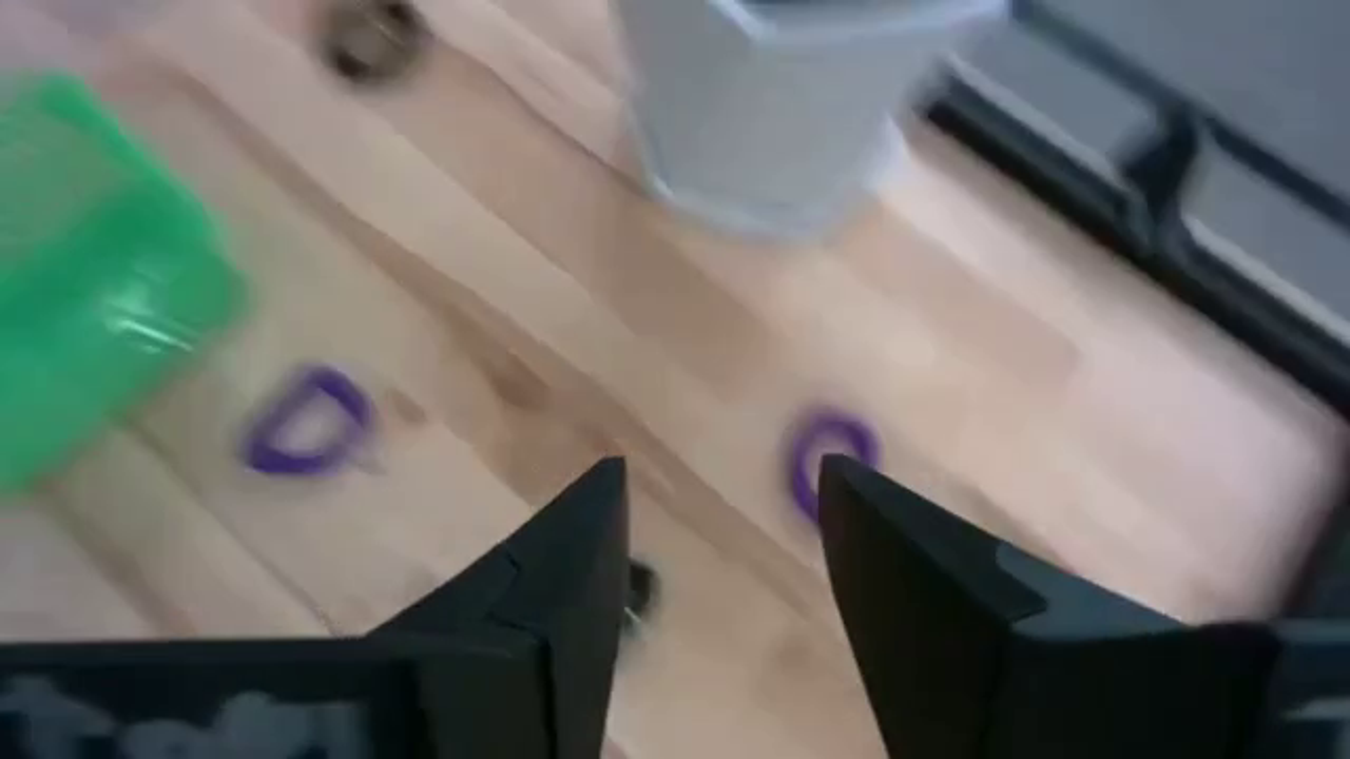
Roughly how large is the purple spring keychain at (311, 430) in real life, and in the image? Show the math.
Actual span ≈ 4.9 cm
Edge pixels: (272, 474), (354, 383)
Apparent span = √((354 - 272)² + (474 - 383)²) = 122 px
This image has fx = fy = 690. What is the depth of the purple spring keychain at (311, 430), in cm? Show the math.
Distance from the camera = focal length · actual span / apparent span = 690 · 4.9 / 122 = 27.7 cm
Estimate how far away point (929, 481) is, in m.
0.30
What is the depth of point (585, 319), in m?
0.31
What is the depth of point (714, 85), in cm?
24.4
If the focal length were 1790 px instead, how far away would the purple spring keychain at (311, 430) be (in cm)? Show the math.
Distance from the camera = focal length · actual span / apparent span = 1790 · 4.9 / 122 = 71.9 cm
